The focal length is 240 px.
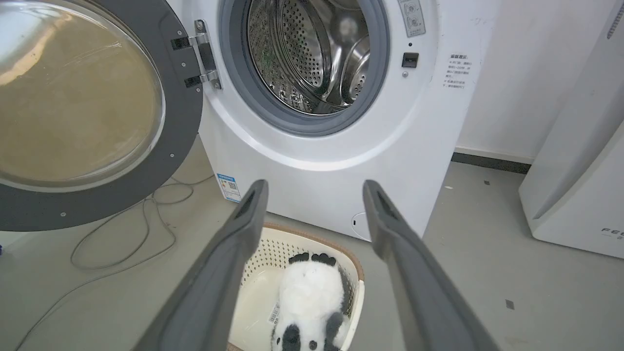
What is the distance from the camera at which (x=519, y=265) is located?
23.15 inches

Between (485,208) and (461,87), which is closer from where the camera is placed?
(461,87)

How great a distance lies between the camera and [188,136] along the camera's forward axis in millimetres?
525

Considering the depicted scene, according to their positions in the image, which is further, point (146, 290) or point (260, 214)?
point (146, 290)

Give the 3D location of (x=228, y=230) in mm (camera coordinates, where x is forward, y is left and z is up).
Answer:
(82, 28, -20)

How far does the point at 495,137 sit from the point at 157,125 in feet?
3.342

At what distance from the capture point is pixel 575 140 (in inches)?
20.37

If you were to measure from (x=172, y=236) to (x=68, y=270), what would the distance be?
29.8 centimetres

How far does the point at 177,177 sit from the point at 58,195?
2.032ft

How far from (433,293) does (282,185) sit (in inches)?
23.37

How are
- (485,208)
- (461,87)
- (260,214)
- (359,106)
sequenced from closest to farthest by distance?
(260,214)
(461,87)
(359,106)
(485,208)

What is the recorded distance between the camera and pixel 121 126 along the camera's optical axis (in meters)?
0.430

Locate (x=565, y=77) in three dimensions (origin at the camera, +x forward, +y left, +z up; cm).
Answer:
(65.3, -74.1, 27.1)

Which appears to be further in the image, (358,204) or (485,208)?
(485,208)

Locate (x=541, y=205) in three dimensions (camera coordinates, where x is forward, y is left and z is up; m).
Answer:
(0.615, -0.620, -0.092)

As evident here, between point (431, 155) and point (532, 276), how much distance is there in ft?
1.509

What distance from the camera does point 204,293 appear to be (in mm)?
62

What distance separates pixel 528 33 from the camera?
636mm

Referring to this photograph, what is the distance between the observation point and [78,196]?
1.344 feet

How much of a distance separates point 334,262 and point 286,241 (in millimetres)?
122

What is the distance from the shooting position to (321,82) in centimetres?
83.5

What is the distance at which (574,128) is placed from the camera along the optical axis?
1.735 feet

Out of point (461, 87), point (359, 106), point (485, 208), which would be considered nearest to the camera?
point (461, 87)
